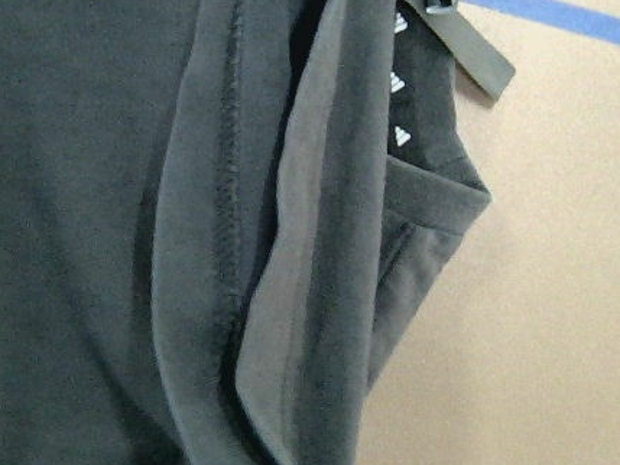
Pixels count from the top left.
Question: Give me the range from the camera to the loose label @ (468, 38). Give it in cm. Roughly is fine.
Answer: It's 24 cm away.

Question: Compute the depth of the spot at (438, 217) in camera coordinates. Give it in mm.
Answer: That's 219 mm.

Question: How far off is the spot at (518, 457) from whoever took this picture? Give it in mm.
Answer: Estimated at 223 mm.

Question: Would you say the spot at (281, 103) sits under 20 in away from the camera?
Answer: Yes

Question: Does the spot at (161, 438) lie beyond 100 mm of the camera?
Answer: Yes

